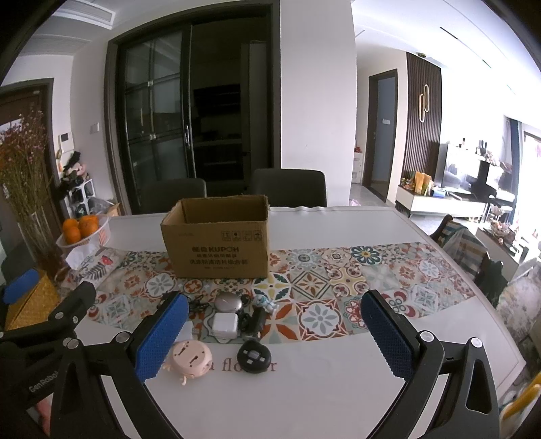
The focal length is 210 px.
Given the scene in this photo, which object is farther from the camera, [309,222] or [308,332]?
[309,222]

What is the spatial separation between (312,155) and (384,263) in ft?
4.044

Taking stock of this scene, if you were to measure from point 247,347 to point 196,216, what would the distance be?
36.5 centimetres

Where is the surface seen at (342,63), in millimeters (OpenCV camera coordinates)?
(527, -1303, 1147)

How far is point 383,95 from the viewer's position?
8.728 feet

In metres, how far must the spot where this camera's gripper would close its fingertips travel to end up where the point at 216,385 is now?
0.257

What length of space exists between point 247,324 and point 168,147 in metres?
1.725

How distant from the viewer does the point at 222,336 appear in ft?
1.082

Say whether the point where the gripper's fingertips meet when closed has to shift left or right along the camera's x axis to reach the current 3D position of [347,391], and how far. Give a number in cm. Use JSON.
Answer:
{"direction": "right", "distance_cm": 11.5}

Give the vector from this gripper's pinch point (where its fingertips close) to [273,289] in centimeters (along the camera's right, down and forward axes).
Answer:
(-0.2, 9.0, 31.9)

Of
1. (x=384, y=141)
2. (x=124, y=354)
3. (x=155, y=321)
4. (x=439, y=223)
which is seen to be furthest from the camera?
(x=384, y=141)

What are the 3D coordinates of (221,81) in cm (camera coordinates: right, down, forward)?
(-47.8, -140.1, 151.6)

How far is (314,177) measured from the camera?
3.170 ft

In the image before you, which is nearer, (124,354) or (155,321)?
(124,354)

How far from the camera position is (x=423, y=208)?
2.177 m

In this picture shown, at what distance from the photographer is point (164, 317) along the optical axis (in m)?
0.081

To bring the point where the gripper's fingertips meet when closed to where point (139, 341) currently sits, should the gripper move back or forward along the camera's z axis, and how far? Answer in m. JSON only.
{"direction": "back", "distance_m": 0.067}

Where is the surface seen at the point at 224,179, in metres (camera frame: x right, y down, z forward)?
(-0.677, -0.728, 2.755)

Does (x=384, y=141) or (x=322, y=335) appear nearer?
(x=322, y=335)

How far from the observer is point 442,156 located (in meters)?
2.156

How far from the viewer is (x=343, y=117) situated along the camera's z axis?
138.2 cm

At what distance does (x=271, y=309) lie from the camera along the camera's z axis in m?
0.384

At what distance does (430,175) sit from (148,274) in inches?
133.04

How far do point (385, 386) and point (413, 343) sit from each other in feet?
0.981

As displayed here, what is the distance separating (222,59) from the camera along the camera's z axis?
4.500 feet

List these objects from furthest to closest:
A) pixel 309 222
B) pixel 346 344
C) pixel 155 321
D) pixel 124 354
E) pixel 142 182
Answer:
pixel 142 182 > pixel 309 222 > pixel 346 344 > pixel 155 321 > pixel 124 354

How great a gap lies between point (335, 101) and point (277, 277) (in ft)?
4.811
